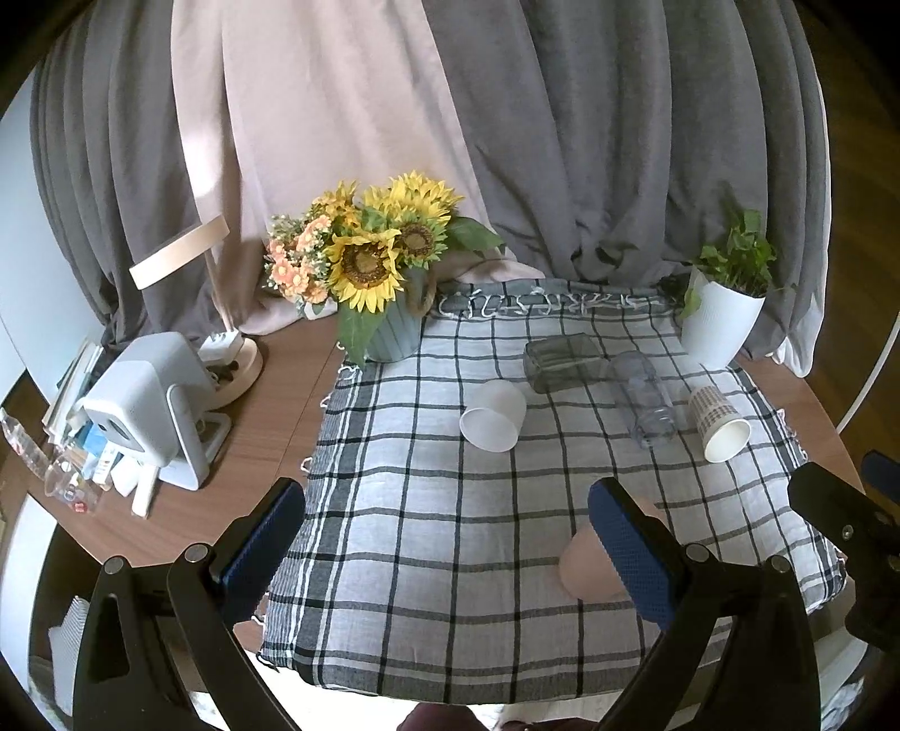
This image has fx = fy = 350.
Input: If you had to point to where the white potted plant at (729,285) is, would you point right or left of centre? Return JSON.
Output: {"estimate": "right"}
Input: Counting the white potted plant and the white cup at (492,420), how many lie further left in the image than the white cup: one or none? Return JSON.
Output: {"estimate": "none"}
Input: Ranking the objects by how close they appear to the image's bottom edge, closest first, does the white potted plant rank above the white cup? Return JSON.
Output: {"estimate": "no"}
